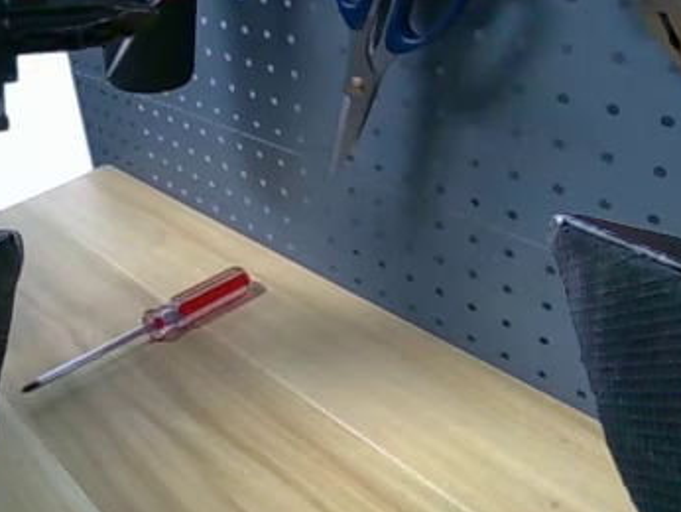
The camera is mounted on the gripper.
Prompt: Identify whichever of the point at (71, 195) and the point at (280, 306) lies farther from the camera.
Response: the point at (71, 195)

Prompt: Q: distance between the point at (6, 481) and the point at (648, 331), in centimeters?
Response: 42.9 cm

Prompt: Distance, the point at (71, 195) to the point at (85, 237), in centimeters?
Response: 8.4 cm

Prompt: Need the farther of the point at (85, 237) and the point at (475, 314) from the camera.
Response: the point at (85, 237)

Prompt: What's the camera depth reading for the point at (6, 481), in centimeters?
Response: 43.2 cm

